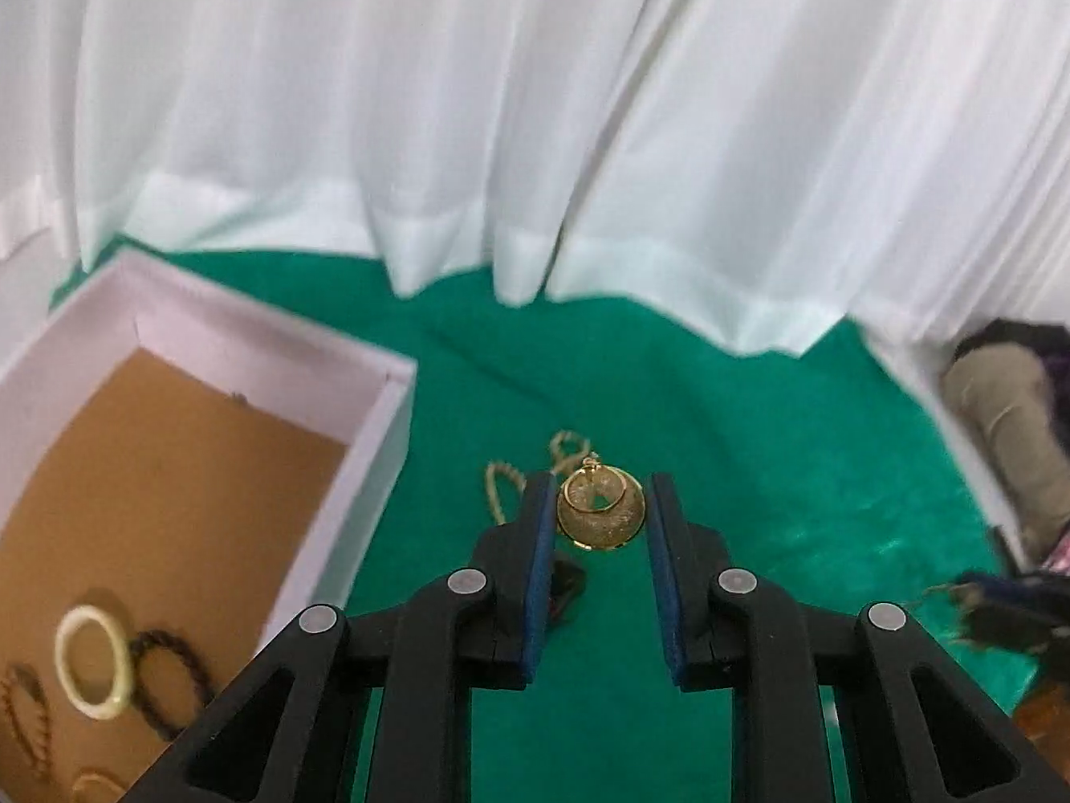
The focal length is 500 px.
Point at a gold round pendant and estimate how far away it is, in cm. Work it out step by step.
Location: (602, 511)
Opposite edges: (565, 477), (633, 536)
Apparent size = sqrt((633 - 565)^2 + (536 - 477)^2) = 90 px
Real size: about 2.2 cm
Depth = focal length * real size / apparent size = 500 * 2.2 / 90 = 12.2 cm
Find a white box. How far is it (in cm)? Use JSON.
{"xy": [201, 327], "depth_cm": 29.6}
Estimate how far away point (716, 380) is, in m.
0.59
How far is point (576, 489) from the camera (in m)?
0.12
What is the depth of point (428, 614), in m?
0.07
